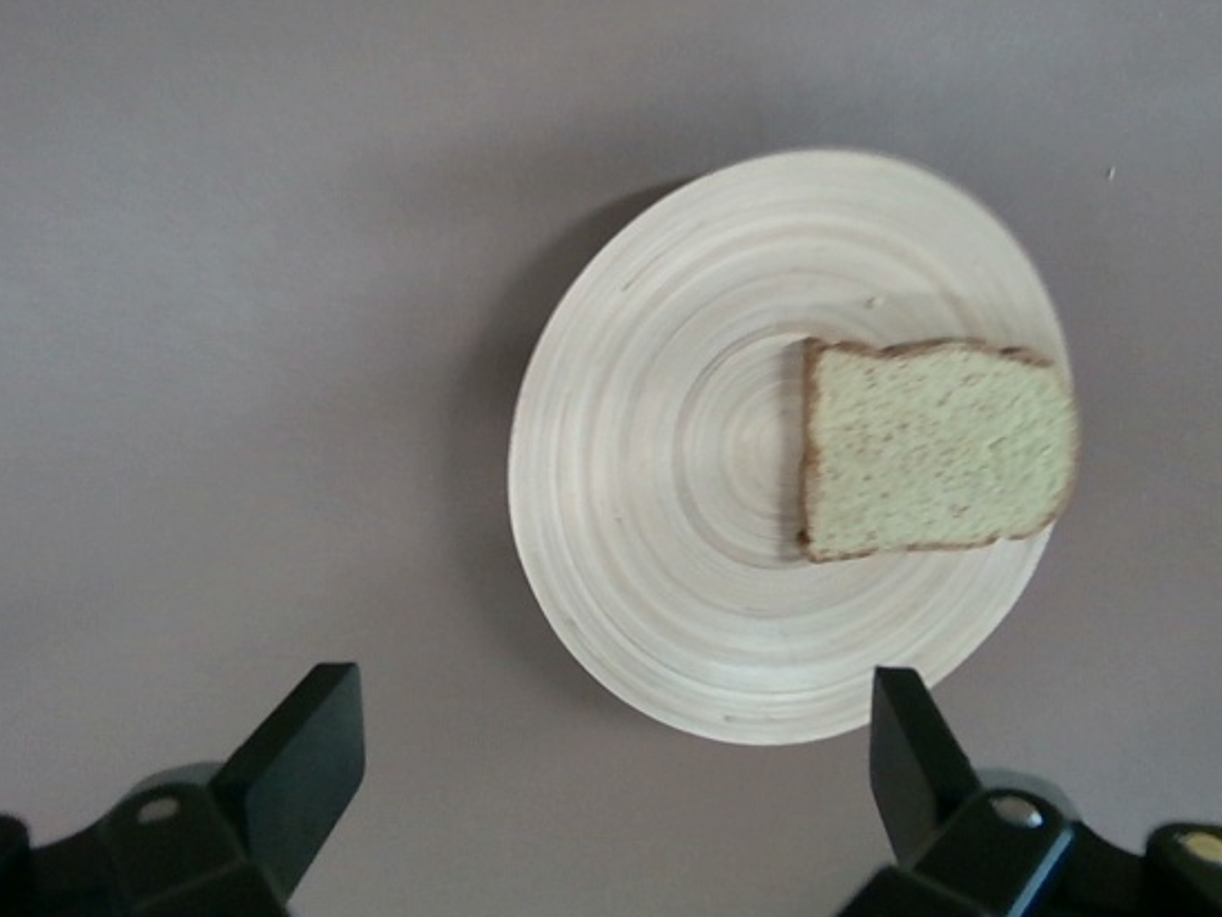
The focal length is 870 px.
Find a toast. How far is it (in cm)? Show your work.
Pixel: (935, 445)
Opposite edges: (803, 449), (1075, 449)
Apparent size = 1075 − 803 = 272 px
Physical size ≈ 14.7 cm
Distance = focal length × physical size / apparent size = 870 × 14.7 / 272 = 47.0 cm
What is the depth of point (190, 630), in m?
0.40
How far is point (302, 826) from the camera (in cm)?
12.9
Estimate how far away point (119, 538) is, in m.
0.38
